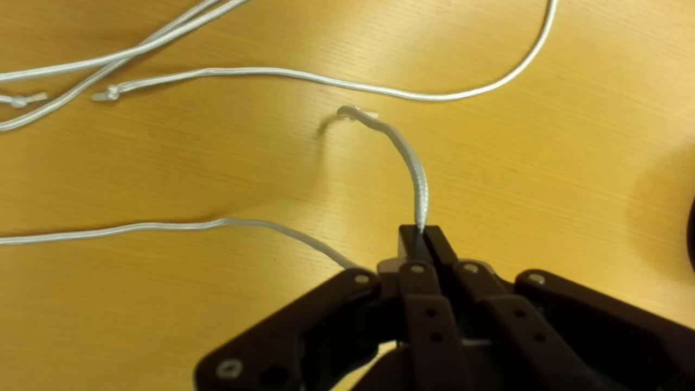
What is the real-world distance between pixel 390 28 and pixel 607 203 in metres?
0.30

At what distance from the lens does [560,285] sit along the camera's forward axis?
0.385 feet

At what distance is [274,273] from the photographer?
0.39m

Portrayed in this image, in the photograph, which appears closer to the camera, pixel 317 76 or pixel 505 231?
pixel 317 76

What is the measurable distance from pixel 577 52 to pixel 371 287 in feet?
1.32

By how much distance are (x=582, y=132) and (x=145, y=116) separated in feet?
1.40

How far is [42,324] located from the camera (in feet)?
1.19

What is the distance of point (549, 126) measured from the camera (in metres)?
0.41

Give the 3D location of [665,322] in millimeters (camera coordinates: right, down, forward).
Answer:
(81, 32, 102)

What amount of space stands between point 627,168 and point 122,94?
1.660 feet

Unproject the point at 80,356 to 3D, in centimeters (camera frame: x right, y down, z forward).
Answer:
(-25.0, 14.8, 37.1)

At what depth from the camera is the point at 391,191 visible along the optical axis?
1.291 feet

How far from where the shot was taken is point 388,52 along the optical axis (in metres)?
0.37

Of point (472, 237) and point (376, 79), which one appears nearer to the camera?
point (376, 79)

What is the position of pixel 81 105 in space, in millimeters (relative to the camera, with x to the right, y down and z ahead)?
(-228, -79, 340)

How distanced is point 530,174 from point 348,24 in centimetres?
23.7

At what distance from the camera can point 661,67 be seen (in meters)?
0.42

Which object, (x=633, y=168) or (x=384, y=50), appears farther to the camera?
(x=633, y=168)

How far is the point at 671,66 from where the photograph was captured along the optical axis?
423 millimetres

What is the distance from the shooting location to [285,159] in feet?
1.22

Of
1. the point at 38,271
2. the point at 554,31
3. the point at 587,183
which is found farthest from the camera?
the point at 587,183

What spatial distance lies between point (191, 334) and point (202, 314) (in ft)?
0.07

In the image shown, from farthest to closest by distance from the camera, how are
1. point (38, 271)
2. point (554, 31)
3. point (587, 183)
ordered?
point (587, 183) > point (554, 31) > point (38, 271)
